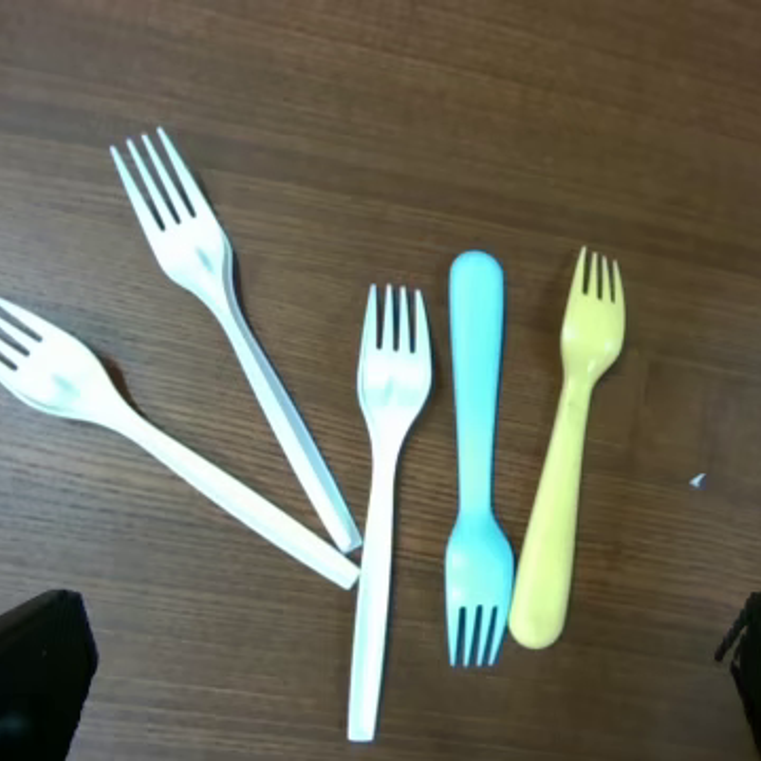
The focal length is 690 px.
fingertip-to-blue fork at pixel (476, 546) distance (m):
0.160
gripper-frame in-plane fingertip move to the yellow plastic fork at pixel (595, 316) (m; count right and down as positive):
(0.070, 0.024)
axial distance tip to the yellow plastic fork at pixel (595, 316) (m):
0.185
